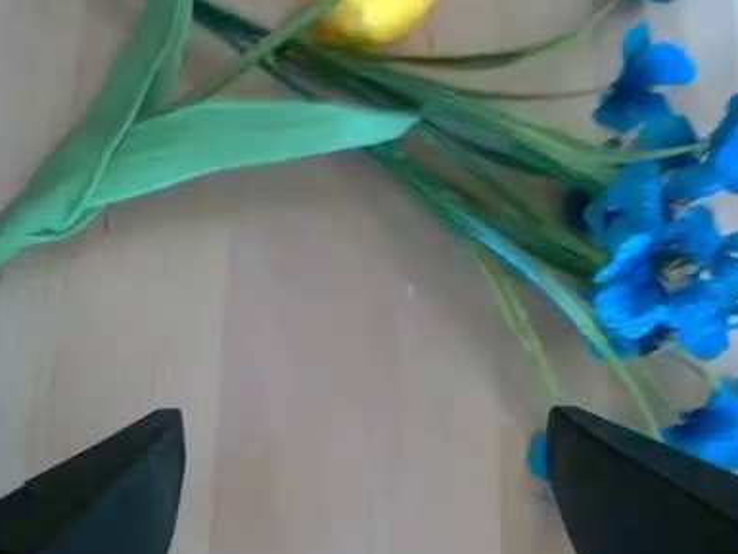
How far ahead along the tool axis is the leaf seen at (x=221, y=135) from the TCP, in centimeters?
6.6cm
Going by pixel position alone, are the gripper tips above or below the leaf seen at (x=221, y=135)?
below
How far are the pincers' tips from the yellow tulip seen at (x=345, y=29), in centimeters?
12.7cm
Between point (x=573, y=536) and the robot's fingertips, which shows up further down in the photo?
point (x=573, y=536)
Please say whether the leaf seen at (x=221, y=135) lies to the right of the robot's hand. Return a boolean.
false
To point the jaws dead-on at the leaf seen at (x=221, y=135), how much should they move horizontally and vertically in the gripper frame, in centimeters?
3.0cm to the left, 4.9cm up
